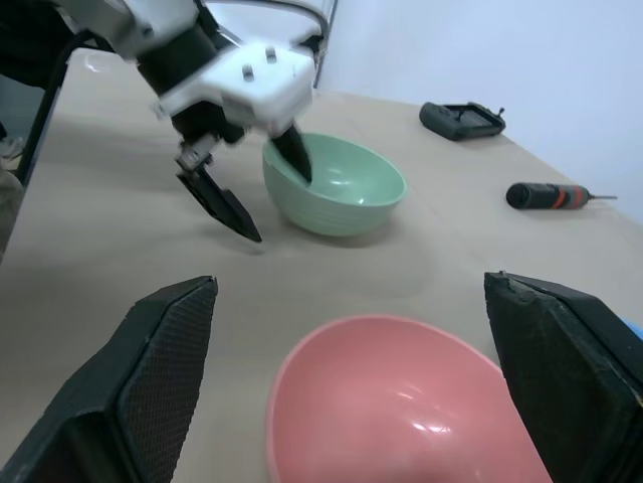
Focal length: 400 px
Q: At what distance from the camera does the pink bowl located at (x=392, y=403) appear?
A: That's 23.3 cm.
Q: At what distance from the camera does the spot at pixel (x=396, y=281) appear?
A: That's 33.4 cm.
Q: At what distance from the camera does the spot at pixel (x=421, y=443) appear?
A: That's 22.4 cm.
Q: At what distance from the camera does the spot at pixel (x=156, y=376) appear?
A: That's 6.5 cm.
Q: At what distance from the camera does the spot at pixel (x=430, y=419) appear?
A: That's 23.0 cm.
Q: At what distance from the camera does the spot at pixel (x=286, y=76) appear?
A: That's 22.4 cm.
